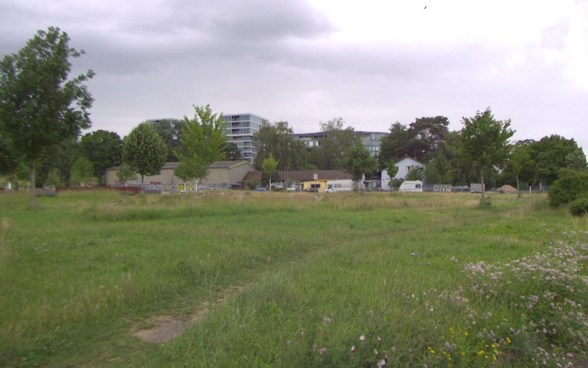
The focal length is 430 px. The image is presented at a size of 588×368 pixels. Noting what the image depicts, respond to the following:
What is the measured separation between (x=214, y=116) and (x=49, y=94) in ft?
40.5

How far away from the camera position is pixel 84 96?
24087mm

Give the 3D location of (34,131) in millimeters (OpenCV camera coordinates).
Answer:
(-12909, -2524, 21736)

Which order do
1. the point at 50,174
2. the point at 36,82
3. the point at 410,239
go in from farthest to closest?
the point at 50,174, the point at 36,82, the point at 410,239

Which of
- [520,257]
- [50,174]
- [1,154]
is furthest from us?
[50,174]

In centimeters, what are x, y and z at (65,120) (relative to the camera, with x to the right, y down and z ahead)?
(-1224, -325, 2335)

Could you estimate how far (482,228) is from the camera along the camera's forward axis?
1252 centimetres

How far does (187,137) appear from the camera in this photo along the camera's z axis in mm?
30942

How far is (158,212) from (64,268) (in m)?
10.7

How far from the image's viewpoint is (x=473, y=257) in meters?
7.39

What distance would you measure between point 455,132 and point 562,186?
589 centimetres

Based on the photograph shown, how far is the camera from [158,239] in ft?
33.3

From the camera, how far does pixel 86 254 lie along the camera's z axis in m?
8.60

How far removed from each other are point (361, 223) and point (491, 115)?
13590 millimetres

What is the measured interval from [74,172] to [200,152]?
57.0 meters

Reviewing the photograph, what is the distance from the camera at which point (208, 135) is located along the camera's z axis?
31.2m

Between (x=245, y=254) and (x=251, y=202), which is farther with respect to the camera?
(x=251, y=202)

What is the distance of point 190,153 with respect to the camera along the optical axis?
33.0 metres

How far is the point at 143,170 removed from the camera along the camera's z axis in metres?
44.3

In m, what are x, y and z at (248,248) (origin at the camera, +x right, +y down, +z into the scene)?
(-0.92, 1.26, 8.75)

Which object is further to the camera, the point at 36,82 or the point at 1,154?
the point at 1,154

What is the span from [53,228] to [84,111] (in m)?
12.2

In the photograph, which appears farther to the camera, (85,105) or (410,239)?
(85,105)
